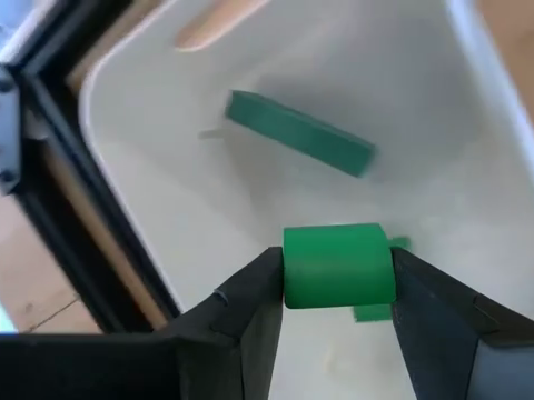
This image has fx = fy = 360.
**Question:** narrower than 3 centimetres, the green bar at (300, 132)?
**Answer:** yes

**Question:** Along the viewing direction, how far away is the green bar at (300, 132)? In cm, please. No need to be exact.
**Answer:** ~17 centimetres

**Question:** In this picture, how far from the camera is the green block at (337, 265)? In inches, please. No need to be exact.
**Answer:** ~4 inches

